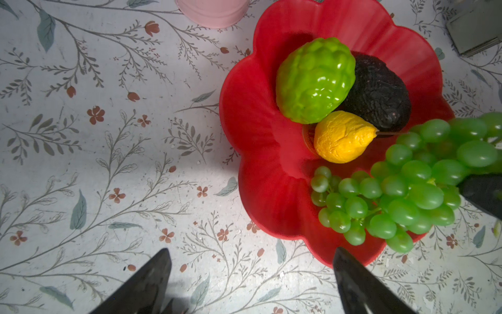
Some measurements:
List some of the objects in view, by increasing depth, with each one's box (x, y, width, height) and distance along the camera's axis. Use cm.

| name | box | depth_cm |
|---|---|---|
| black avocado | [338, 54, 73, 78] | 17.6 |
| red flower-shaped bowl | [220, 0, 234, 266] | 20.3 |

